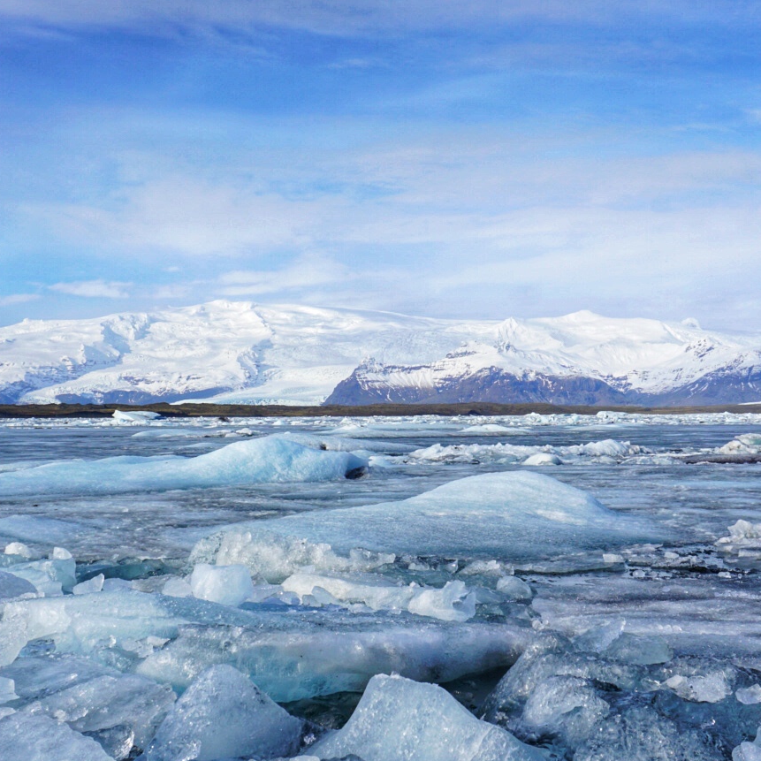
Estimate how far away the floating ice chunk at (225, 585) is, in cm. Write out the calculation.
Edges: (190, 584), (252, 585)
True span ≈ 24.9 cm
Span in pixels = √((252 - 190)² + (585 - 584)²) = 62 px
Focal length ≈ 810 px
Distance from the camera = focal length · true span / span in pixels = 810 · 24.9 / 62 = 325.3 cm
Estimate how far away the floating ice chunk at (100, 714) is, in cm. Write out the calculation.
Edges: (16, 660), (156, 731)
True span ≈ 39.1 cm
Span in pixels = √((156 - 16)² + (731 - 660)²) = 157 px
Distance from the camera = focal length · true span / span in pixels = 810 · 39.1 / 157 = 201.7 cm
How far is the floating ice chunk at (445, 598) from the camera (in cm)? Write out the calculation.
Edges: (408, 602), (475, 605)
True span ≈ 25.6 cm
Span in pixels = √((475 - 408)² + (605 - 602)²) = 67 px
Distance from the camera = focal length · true span / span in pixels = 810 · 25.6 / 67 = 309.5 cm
